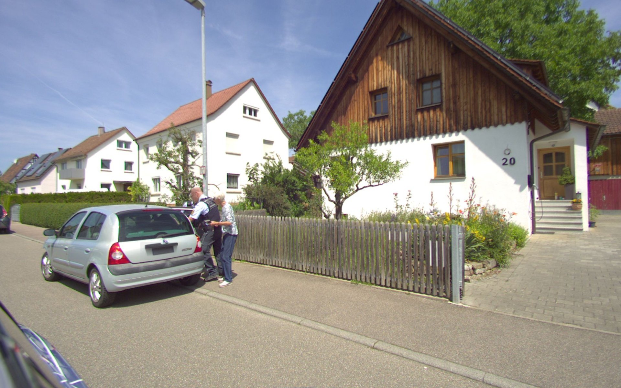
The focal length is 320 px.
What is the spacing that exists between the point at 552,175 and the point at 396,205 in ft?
20.7

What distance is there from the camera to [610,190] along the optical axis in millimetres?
19791

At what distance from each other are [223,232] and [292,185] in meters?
10.9

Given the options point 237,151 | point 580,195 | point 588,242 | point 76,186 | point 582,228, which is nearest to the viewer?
point 588,242

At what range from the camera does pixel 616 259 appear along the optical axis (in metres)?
6.76

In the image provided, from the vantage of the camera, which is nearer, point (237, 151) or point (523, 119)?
point (523, 119)

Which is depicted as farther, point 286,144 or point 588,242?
point 286,144

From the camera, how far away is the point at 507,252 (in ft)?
20.7

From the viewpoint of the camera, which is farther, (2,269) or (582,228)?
(582,228)

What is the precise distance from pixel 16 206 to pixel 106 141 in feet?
52.7

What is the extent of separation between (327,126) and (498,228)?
1004 cm

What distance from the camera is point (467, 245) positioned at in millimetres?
4532

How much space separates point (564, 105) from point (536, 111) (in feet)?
7.48

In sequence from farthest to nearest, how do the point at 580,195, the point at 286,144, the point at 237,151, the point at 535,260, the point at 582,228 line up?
the point at 286,144
the point at 237,151
the point at 580,195
the point at 582,228
the point at 535,260

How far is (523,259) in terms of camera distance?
708 cm

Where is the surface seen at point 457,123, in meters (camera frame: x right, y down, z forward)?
(5.49, -2.44, 11.64)

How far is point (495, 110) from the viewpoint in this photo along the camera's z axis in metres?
11.0

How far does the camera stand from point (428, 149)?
12394mm

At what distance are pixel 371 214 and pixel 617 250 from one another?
7.74m

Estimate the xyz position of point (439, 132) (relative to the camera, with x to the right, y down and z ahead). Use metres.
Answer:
(5.01, -2.20, 12.09)

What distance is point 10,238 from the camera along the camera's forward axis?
14120 millimetres

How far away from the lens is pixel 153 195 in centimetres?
2690

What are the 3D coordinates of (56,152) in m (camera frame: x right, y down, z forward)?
(-38.25, -5.97, 49.46)
